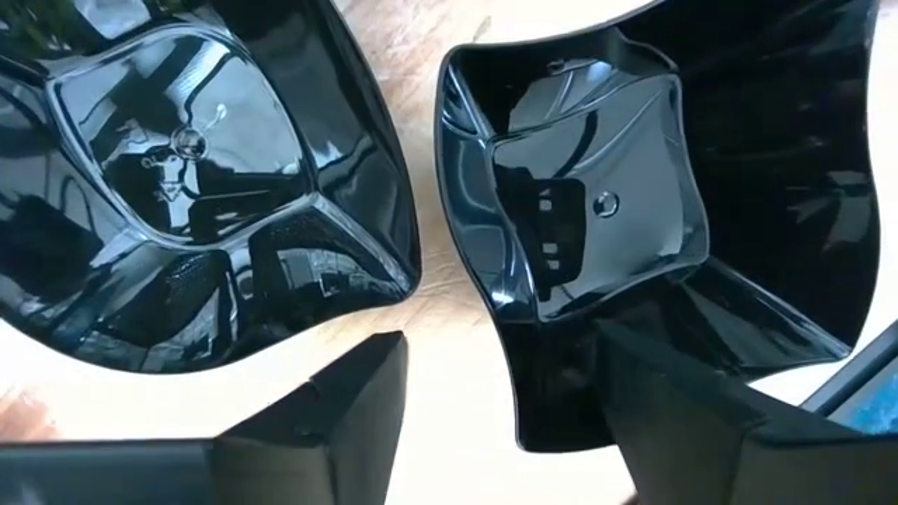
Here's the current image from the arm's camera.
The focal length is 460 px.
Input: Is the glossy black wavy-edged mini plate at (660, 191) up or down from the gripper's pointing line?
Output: up
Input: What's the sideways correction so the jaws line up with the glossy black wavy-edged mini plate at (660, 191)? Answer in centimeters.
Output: right 4.8 centimeters
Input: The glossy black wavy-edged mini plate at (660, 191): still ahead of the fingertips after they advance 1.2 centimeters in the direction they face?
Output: yes
